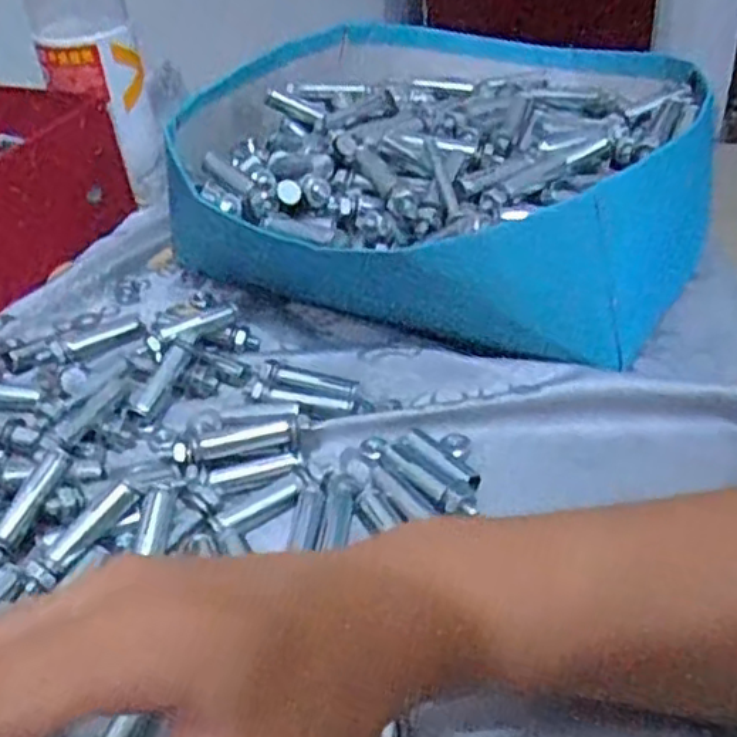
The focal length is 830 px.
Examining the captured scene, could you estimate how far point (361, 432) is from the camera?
0.38m

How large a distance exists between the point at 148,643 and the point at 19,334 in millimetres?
339

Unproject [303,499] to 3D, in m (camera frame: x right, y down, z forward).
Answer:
(-0.027, 0.054, 0.344)

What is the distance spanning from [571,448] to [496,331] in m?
0.07

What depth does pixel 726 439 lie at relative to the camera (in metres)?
0.37

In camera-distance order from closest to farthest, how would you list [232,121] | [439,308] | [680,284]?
1. [439,308]
2. [680,284]
3. [232,121]

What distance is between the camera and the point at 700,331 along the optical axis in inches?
17.10

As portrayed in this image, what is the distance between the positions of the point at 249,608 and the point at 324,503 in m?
0.17

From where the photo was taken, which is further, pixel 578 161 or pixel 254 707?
pixel 578 161

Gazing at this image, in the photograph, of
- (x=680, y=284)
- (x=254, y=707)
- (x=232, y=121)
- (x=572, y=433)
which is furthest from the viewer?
(x=232, y=121)

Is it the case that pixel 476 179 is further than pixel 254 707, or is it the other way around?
pixel 476 179

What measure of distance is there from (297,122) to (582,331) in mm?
216

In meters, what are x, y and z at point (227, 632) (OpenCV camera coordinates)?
(-0.029, 0.055, 0.172)

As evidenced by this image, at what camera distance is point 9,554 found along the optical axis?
32.5 cm

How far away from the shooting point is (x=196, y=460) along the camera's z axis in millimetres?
354

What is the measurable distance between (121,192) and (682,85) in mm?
360

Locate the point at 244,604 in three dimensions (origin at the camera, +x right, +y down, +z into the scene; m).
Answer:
(-0.027, 0.051, 0.178)

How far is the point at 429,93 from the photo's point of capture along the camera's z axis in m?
0.52

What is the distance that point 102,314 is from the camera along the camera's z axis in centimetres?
48.4

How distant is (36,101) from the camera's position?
0.58 m

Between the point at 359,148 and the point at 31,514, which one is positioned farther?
the point at 359,148

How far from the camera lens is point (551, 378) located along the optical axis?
381 millimetres

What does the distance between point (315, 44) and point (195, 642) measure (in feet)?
1.62
